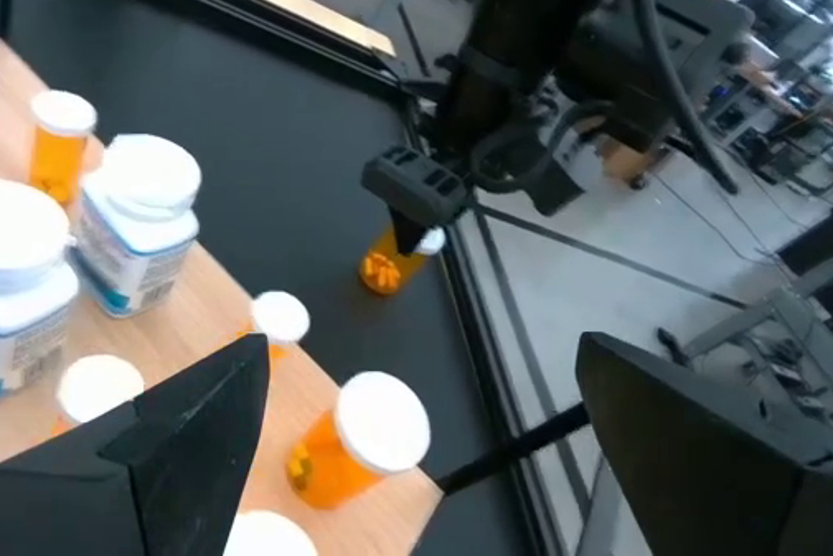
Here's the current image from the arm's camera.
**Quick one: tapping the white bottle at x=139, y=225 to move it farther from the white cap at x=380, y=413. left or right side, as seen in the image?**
right

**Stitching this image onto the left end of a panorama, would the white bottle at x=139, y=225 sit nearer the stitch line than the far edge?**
no

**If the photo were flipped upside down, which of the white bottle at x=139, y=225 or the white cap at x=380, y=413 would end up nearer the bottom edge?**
the white bottle

